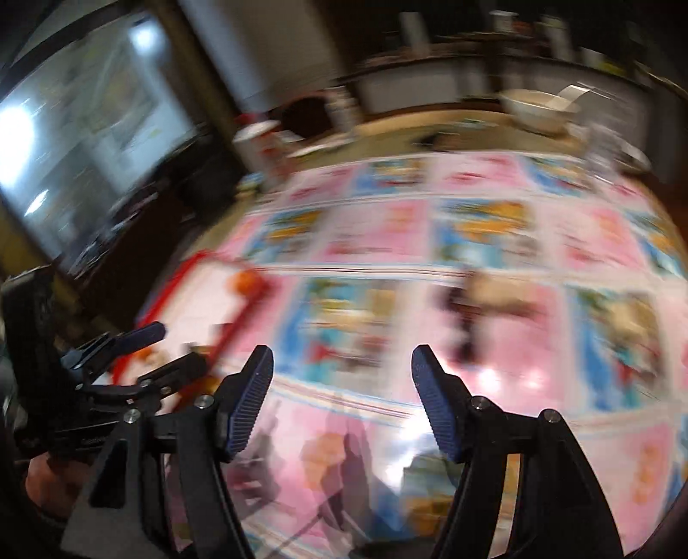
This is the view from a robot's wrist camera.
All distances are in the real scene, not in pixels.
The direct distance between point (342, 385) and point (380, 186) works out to 12.4 in.
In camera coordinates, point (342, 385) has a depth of 8.7 in.
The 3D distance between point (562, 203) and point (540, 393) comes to 10.3 in.
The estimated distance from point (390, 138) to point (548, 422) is 24.2 in.
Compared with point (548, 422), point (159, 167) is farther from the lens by 16.5 in.
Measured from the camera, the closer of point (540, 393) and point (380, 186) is point (540, 393).
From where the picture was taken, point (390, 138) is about 21.2 in away.
